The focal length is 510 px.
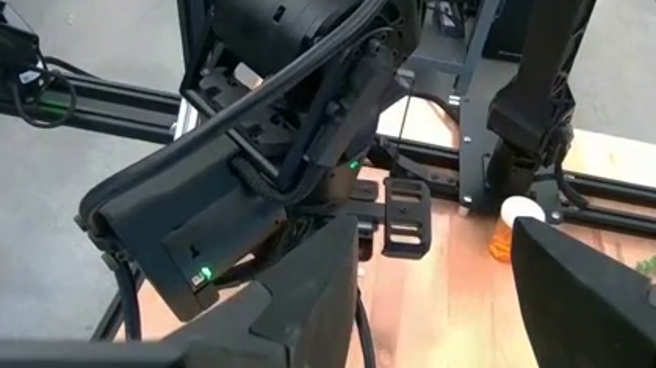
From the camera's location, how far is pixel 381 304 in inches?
20.05

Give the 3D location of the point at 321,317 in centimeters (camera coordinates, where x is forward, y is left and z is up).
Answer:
(7.6, 0.1, -1.9)

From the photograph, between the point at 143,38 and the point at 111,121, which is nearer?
the point at 111,121

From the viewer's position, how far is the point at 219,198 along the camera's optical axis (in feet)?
0.716

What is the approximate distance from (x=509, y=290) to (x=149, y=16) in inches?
93.97

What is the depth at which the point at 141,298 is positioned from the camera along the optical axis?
45.2 cm

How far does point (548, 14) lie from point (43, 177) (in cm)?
169.8

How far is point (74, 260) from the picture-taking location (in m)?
1.507

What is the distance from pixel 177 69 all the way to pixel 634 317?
7.540ft

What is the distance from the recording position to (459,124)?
2.225 ft

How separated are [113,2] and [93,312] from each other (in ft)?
5.633

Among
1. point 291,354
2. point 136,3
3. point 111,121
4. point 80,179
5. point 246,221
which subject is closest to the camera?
point 291,354

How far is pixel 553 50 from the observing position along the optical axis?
41.8 cm

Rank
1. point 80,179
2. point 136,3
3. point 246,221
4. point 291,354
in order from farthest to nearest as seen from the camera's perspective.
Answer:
point 136,3 → point 80,179 → point 246,221 → point 291,354

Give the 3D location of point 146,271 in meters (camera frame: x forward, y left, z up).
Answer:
(0.206, 0.069, -0.033)

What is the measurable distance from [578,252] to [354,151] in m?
0.168

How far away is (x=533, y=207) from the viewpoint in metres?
0.521

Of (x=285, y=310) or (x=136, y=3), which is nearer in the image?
(x=285, y=310)

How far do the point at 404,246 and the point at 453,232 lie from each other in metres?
0.250

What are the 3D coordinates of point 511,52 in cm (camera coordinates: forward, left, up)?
(248.4, -94.3, 67.6)

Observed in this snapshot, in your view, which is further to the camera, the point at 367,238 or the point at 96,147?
the point at 96,147

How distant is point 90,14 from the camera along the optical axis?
244.6cm

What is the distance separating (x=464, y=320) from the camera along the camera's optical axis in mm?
504
